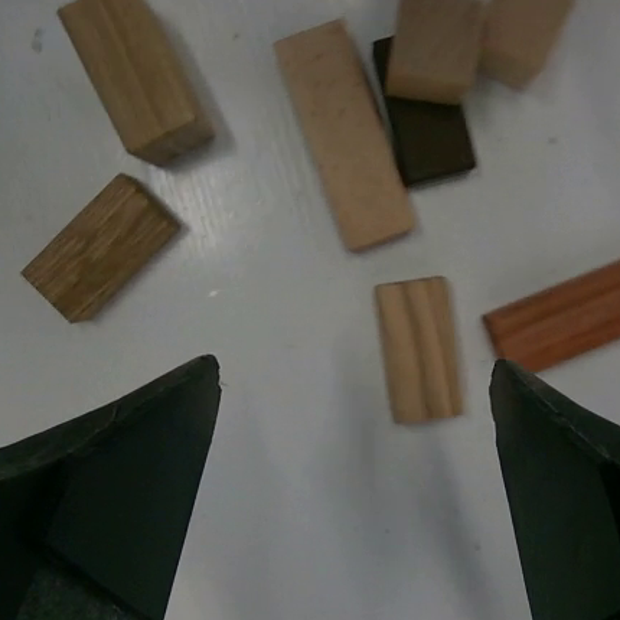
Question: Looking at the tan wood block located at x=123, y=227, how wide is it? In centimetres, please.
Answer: 3.2 centimetres

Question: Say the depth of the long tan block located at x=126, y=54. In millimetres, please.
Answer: 210 millimetres

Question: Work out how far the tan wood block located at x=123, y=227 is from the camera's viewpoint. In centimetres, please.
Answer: 23.0 centimetres

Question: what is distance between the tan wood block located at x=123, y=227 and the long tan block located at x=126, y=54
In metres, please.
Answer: 0.066 metres

